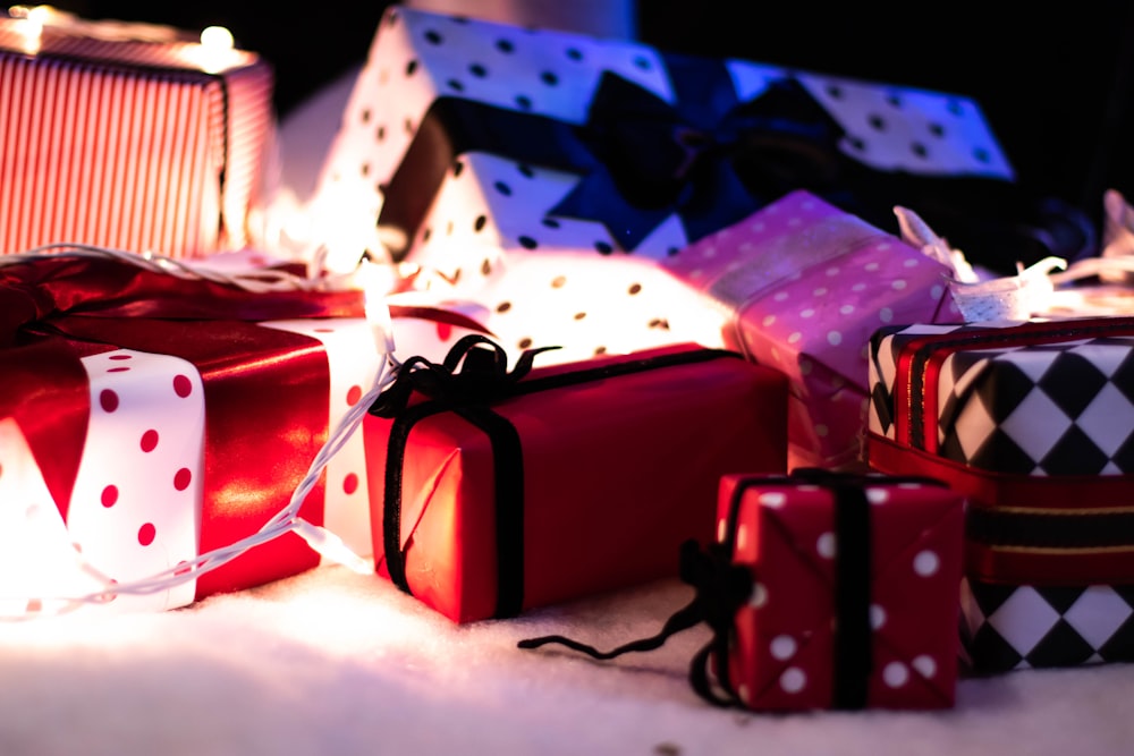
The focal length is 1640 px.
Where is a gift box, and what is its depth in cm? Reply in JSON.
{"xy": [557, 470], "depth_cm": 45.0}
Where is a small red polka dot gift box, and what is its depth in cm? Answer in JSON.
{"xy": [821, 594], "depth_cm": 39.4}
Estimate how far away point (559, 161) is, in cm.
61.8
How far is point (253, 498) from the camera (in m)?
0.464
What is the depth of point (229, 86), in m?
0.636
